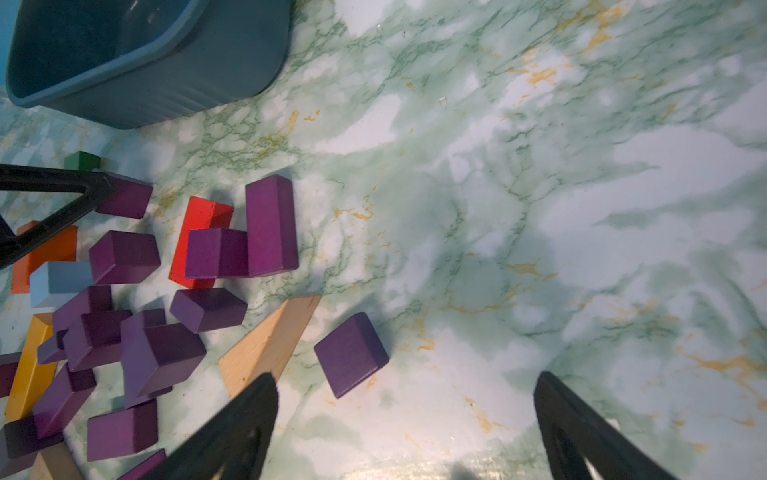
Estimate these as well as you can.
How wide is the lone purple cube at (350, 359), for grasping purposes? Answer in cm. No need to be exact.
3 centimetres

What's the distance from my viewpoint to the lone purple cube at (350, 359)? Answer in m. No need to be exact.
0.14 metres

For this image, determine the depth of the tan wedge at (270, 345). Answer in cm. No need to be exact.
15 centimetres

